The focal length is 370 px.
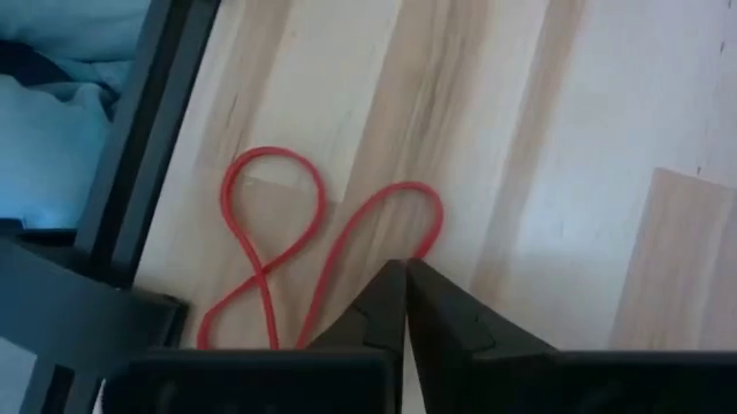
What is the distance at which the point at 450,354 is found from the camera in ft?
0.217

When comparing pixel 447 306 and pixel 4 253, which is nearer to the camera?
pixel 447 306

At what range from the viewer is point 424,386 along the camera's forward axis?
8.7 centimetres

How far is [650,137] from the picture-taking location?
0.100 m

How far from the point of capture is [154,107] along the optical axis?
109 mm

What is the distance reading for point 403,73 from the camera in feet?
0.346

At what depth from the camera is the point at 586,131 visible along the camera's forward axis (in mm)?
101

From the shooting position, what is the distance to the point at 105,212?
0.105 meters

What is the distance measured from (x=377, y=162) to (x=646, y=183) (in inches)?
2.87

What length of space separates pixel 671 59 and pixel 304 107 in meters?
0.102

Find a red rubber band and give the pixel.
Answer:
(271, 240)

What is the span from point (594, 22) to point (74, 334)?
0.164 meters

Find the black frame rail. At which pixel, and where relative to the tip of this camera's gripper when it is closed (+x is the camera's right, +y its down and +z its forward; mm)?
[137,173], offset (-79, -29, 0)

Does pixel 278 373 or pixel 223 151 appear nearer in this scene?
pixel 278 373

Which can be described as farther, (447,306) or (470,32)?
(470,32)

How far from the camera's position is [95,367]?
0.097m

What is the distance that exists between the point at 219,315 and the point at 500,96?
101 millimetres

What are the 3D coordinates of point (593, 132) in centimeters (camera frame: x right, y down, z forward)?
(6.1, -2.1, 10.1)

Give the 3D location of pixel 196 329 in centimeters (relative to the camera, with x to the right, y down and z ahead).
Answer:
(-5.0, 3.4, 10.6)
